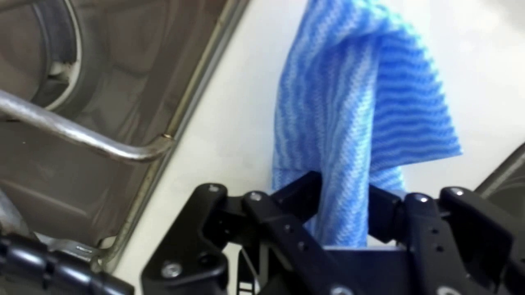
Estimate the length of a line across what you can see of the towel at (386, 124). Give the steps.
Physical size ≈ 7.9 cm
Endpoints: (274, 120), (453, 127)
Size in pixels = √((453 - 274)² + (127 - 120)²) = 179 px
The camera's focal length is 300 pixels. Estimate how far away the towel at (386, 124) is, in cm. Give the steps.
Depth = focal length × physical size / size in pixels = 300 × 7.9 / 179 = 13.2 cm
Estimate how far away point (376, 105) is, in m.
0.136
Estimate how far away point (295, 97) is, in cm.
13.8
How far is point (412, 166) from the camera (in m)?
0.174
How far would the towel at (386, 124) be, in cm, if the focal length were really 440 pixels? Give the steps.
Depth = focal length × physical size / size in pixels = 440 × 7.9 / 179 = 19.4 cm
